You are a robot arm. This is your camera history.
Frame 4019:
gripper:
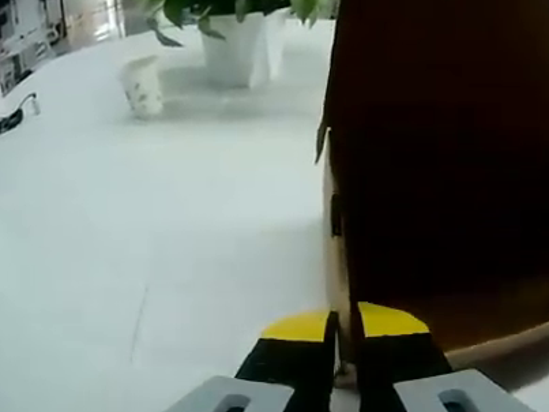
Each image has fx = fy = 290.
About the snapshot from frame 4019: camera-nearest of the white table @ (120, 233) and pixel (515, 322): Pixel (515, 322).
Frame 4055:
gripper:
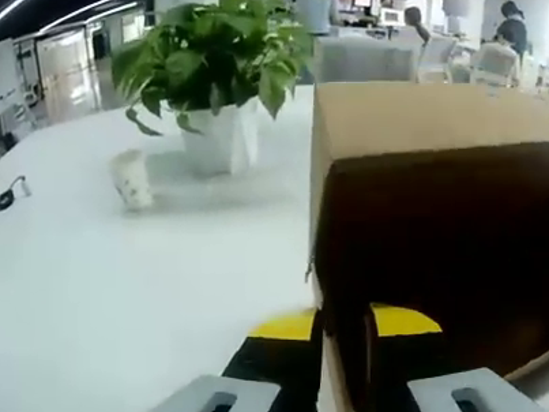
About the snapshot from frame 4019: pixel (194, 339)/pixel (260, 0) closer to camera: Pixel (194, 339).
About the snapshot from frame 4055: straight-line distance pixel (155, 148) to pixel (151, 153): 0.027 m.
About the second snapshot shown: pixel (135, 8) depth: 4.350 m.
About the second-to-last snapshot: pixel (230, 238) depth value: 0.251 m.
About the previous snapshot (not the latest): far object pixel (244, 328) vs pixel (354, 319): Pixel (244, 328).
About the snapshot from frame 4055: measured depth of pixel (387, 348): 0.073 m.
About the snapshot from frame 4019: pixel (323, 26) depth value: 0.747 m.
